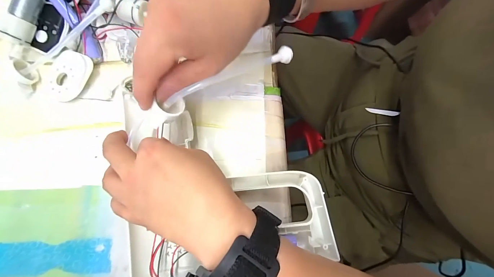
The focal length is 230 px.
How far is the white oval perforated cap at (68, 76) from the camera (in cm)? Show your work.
Edge pixels: (80, 53), (56, 100)
True size ≈ 5.9 cm
Size in pixels = sqrt((80 - 56)^2 + (100 - 53)^2) = 53 px
Depth = focal length * true size / size in pixels = 230 * 5.9 / 53 = 25.6 cm
